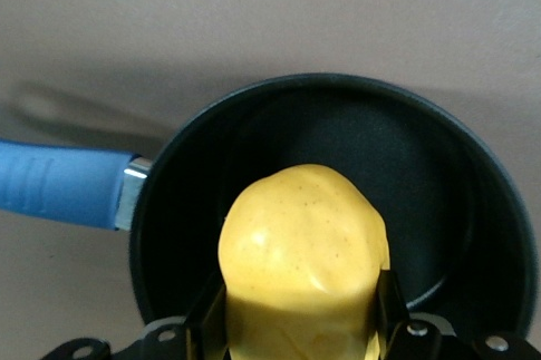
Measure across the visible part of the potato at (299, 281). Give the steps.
Real span ≈ 4.9 cm
Opposite edges: (224, 281), (377, 281)
Span in the image = 377 - 224 = 153 px
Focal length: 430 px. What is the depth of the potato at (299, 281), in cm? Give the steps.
Depth = focal length × real span / span in the image = 430 × 4.9 / 153 = 13.8 cm
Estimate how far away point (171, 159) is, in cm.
17.6
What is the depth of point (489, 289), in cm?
21.6
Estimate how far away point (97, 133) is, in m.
0.265
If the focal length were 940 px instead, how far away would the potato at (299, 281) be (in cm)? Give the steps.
Depth = focal length × real span / span in the image = 940 × 4.9 / 153 = 30.1 cm
